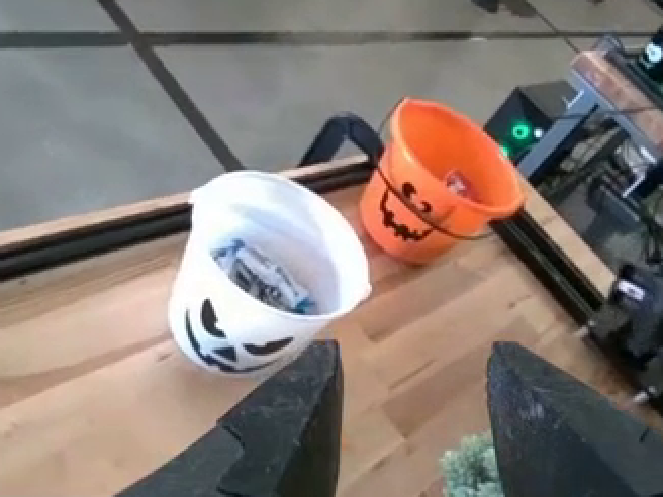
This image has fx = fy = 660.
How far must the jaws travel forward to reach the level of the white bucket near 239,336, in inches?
13.7 in.
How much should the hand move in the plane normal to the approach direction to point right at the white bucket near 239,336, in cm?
Left: 10.3 cm / down: 16.5 cm.
